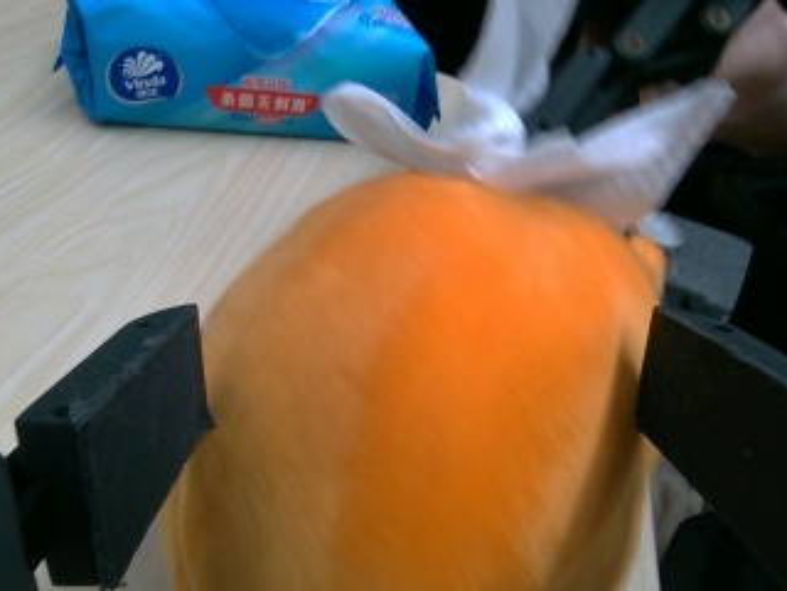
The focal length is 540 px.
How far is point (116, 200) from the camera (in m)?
0.25
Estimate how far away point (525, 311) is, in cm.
9.4
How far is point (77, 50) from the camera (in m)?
0.27
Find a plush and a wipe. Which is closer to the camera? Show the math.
Plush: pixel (421, 459), depth ≈ 9.9 cm
Wipe: pixel (190, 65), depth ≈ 27.5 cm
Compare the depths: 9.9 < 27.5
Closer: plush
